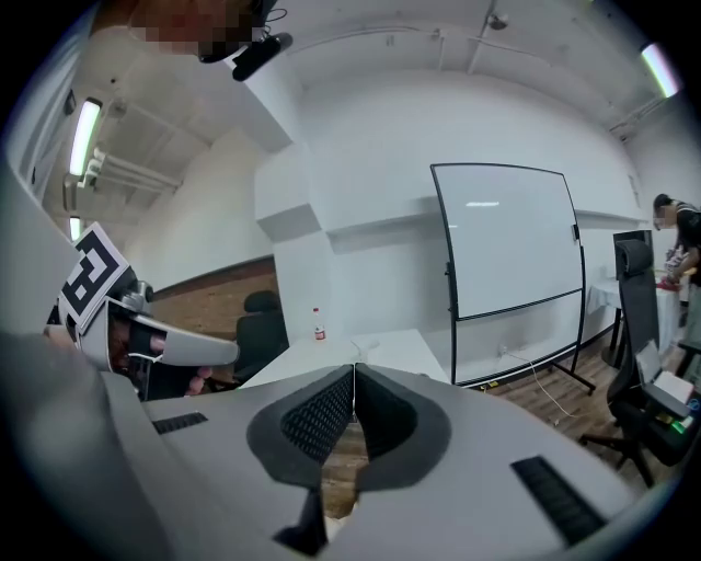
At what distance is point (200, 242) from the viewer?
53.30 inches

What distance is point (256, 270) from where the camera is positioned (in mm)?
1386

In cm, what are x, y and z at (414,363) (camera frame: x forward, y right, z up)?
(59.4, 24.6, -32.8)

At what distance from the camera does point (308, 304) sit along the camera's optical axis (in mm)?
1100

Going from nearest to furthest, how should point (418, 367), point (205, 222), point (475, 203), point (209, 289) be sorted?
point (418, 367) < point (475, 203) < point (205, 222) < point (209, 289)

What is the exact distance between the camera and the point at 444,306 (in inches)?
42.32

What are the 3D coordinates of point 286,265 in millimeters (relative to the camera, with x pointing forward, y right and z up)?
(1122, -466, 104)

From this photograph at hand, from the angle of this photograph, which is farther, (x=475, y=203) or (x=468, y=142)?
(x=468, y=142)

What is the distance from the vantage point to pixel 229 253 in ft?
4.229

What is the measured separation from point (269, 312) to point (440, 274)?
1.373 meters

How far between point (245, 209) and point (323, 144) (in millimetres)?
855

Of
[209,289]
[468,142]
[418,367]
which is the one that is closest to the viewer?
[418,367]

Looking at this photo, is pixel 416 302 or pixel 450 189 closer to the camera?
pixel 450 189

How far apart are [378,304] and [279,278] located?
728 millimetres

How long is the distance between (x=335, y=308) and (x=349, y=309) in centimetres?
14.7

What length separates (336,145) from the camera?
1.050m

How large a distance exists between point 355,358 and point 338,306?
0.457m

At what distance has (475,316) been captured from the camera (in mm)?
762

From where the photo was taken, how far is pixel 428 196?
0.971 m

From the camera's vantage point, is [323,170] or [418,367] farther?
[323,170]

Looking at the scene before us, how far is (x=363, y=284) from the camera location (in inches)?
45.96

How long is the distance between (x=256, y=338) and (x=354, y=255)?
39.95 inches

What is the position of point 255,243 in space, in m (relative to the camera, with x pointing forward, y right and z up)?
(1.238, -0.797, 0.303)
